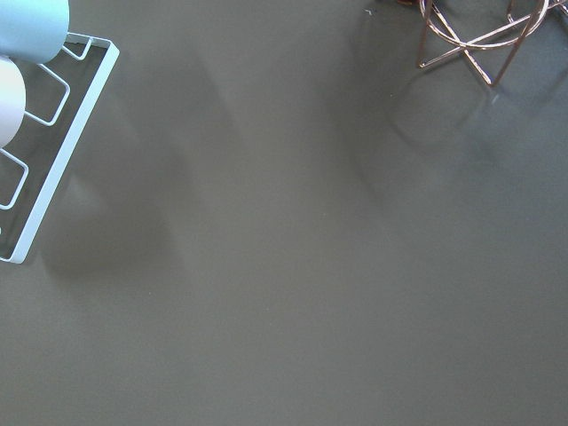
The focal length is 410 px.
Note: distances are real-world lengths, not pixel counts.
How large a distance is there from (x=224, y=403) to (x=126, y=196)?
0.193m

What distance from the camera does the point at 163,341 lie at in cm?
32.4

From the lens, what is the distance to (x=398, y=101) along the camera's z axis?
0.342 meters

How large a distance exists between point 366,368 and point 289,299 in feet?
0.242

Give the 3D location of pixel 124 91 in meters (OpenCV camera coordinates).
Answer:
(-0.154, -0.119, 0.398)

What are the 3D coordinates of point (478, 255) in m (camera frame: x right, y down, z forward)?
(0.141, 0.029, 0.299)

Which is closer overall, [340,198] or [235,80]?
[340,198]

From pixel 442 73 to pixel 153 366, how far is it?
331 millimetres

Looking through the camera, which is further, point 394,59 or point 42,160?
point 42,160

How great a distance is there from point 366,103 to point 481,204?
12.2 centimetres

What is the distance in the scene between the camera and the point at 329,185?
1.094ft

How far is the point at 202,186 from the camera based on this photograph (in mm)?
355

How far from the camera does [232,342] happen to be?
0.314 meters

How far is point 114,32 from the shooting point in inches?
16.57

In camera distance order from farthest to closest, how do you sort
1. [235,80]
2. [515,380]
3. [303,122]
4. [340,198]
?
[235,80] → [303,122] → [340,198] → [515,380]

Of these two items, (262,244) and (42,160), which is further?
(42,160)

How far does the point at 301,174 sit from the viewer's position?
341 millimetres

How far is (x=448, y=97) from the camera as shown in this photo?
335mm

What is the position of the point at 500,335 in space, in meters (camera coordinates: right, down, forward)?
(0.148, 0.082, 0.282)

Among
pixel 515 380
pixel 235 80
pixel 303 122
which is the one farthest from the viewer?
pixel 235 80

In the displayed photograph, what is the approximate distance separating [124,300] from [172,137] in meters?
0.148

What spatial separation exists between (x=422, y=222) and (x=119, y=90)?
0.306 metres

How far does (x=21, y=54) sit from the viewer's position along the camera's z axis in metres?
0.298
